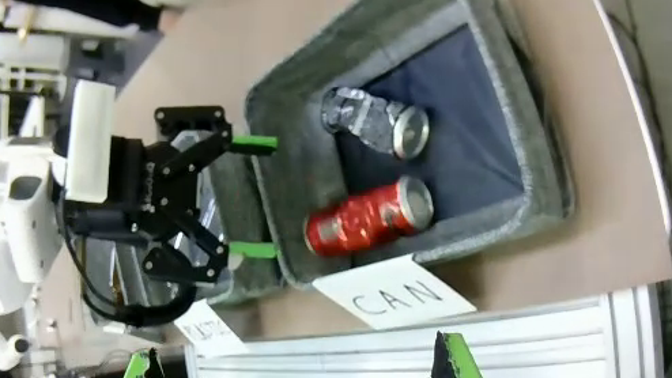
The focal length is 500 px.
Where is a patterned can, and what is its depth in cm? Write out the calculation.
Position in the image: (374, 218)
Opposite edges: (359, 195), (378, 243)
Span in pixels = √((378 − 359)² + (243 − 195)²) = 52 px
Real span ≈ 5.0 cm
Depth = focal length × real span / span in pixels = 500 × 5.0 / 52 = 48.1 cm
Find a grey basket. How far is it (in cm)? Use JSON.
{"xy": [426, 0], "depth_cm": 39.0}
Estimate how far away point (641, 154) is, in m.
0.300
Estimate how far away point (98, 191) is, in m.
0.291
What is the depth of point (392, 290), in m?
0.426
